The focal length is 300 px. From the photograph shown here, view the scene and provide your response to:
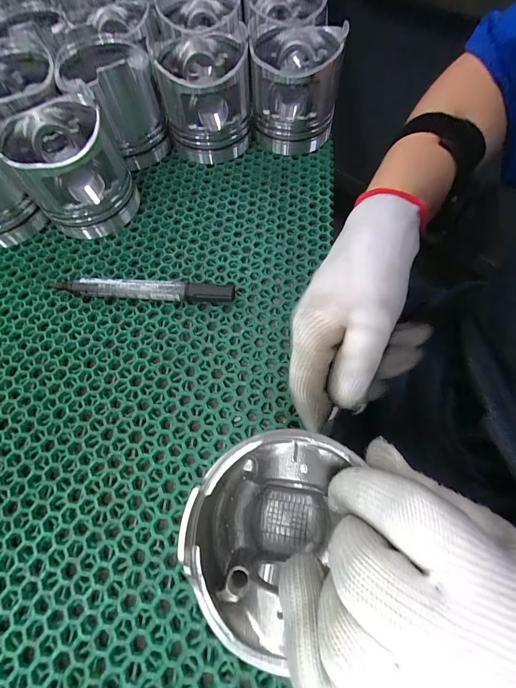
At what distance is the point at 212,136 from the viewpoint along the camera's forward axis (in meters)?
0.305

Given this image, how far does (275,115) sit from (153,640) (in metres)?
0.426

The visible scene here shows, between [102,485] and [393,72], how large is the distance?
3.507 ft

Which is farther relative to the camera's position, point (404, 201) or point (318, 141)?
point (318, 141)

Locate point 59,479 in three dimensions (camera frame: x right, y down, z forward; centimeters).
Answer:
(-13.9, 9.5, 21.0)

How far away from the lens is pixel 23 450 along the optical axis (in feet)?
0.718

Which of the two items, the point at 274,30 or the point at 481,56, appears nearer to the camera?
the point at 481,56

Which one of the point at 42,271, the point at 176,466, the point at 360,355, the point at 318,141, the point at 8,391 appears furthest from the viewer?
the point at 318,141

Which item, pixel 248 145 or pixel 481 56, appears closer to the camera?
pixel 481 56

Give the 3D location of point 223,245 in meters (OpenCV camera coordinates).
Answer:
(-0.033, -0.095, 0.288)

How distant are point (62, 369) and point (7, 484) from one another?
0.086 meters

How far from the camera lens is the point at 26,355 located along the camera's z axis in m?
0.249

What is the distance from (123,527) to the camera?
0.198m

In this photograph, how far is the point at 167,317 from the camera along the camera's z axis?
0.849 ft

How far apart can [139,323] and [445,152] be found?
26.4cm

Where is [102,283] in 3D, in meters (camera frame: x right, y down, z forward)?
(-0.132, -0.051, 0.255)

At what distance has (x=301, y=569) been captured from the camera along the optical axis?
126mm

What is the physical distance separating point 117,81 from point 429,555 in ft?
1.299

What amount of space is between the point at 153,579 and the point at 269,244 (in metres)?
0.273

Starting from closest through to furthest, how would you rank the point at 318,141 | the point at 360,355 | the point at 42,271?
the point at 360,355
the point at 42,271
the point at 318,141

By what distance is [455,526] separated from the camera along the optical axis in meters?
0.100

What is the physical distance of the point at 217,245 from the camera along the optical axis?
0.960 ft

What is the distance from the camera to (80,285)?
10.07 inches
